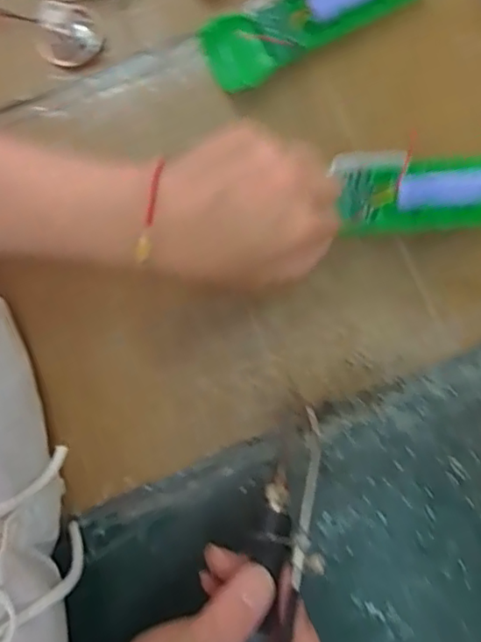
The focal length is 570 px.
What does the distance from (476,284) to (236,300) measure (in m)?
0.154

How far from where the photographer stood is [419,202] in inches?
14.29

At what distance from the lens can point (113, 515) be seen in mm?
365

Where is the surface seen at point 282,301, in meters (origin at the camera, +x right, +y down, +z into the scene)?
(0.027, -0.017, 0.371)

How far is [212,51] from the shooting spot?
35.3 centimetres

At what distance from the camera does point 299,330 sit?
0.369 m

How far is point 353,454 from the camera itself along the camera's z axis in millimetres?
368

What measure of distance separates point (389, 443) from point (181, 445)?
128 millimetres

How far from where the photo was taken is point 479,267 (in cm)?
36.6

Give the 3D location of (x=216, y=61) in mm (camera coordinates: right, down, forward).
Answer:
(-16, -174, 354)

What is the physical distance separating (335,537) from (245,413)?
8.8cm

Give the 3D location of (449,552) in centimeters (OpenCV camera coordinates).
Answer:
(12.1, 12.9, 35.8)

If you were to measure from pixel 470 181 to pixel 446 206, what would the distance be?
2.3 centimetres

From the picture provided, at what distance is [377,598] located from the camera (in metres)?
0.362

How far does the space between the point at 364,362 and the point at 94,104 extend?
249 millimetres

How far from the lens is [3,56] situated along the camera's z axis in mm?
363

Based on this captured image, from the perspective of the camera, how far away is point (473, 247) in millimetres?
367

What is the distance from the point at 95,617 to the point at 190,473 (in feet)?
0.295
